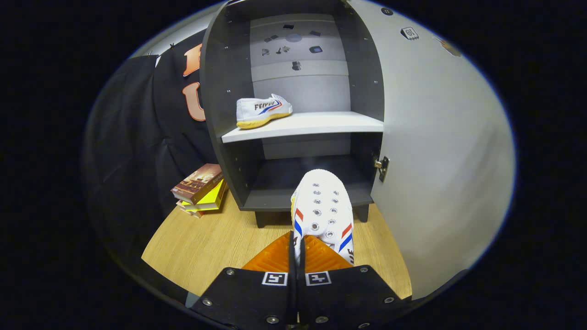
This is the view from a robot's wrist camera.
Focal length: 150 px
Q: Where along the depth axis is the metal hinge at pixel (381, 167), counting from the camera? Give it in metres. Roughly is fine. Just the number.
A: 0.27
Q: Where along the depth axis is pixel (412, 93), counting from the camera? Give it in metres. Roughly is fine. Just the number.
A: 0.14
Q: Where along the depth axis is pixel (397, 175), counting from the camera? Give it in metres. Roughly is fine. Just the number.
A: 0.22
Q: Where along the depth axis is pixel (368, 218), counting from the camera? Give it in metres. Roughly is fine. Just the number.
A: 0.40
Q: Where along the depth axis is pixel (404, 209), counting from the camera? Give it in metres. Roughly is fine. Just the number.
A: 0.20
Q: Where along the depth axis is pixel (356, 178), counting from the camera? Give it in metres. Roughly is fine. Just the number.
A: 0.40
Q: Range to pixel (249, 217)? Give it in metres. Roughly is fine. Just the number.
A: 0.45
